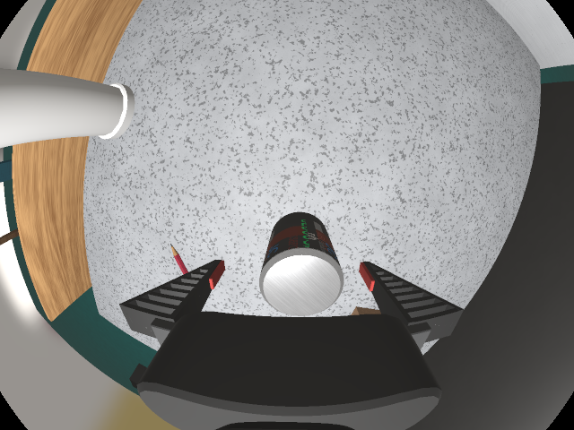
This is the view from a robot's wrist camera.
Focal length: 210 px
**How do the pencil at (179, 261) and the can at (300, 267) compare, which is closer to the camera?**
That would be the can.

**how far away is point (287, 38) from the camera in this shot**
19.8 cm from the camera.

**Less than 10 cm from the camera: is that where point (385, 231) is?**
no

**What is the depth separation between point (452, 160) and point (441, 244), the farther of the two?**
It's 3.9 cm deeper.

**Distance of point (459, 365) from the lens?**
I'd estimate 29.7 cm.

**How far apart are the pencil at (179, 261) and the can at (300, 267) in real space, point to point?**
Roughly 21.4 cm in a straight line.

**How far from point (459, 365) is point (287, 38)?**
Just about 74.1 cm.

**Report the depth value at point (190, 154).**
The depth is 24.6 cm.

